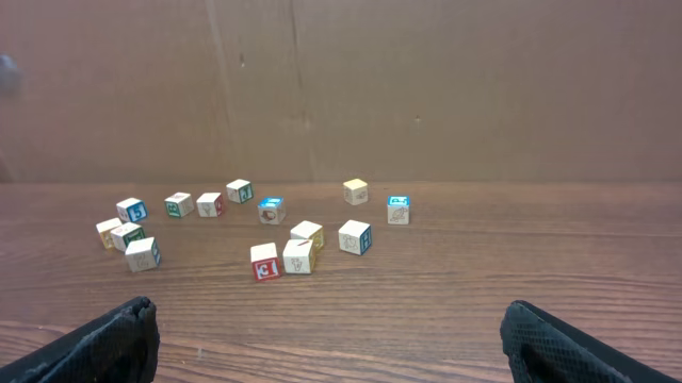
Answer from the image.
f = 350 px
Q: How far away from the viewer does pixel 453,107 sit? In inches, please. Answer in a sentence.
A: In camera coordinates, pixel 453,107 has a depth of 21.5 inches.
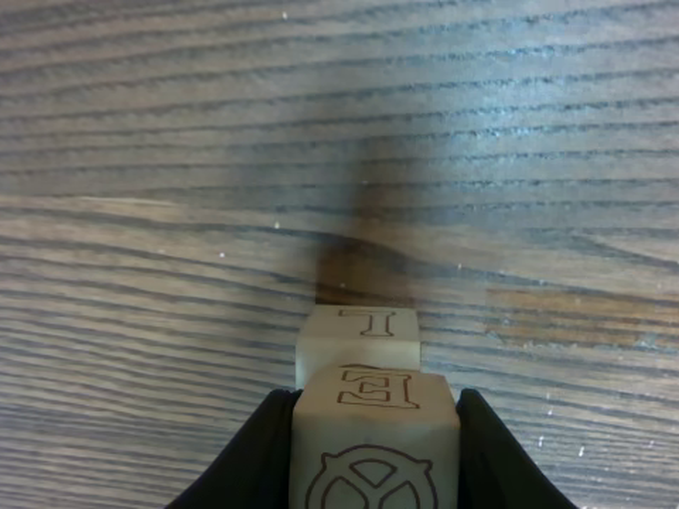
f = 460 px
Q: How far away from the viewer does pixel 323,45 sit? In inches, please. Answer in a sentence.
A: In camera coordinates, pixel 323,45 has a depth of 5.0 inches.
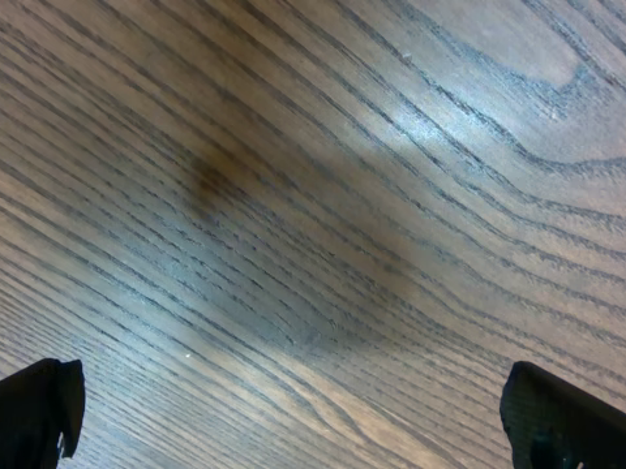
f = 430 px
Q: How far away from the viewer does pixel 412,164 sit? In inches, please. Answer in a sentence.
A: In camera coordinates, pixel 412,164 has a depth of 4.9 inches.
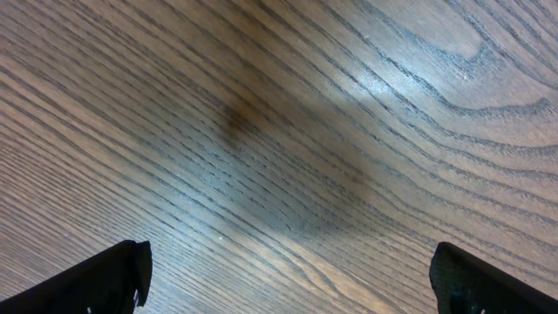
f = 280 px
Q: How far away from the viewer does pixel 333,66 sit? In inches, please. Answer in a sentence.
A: In camera coordinates, pixel 333,66 has a depth of 4.6 inches.
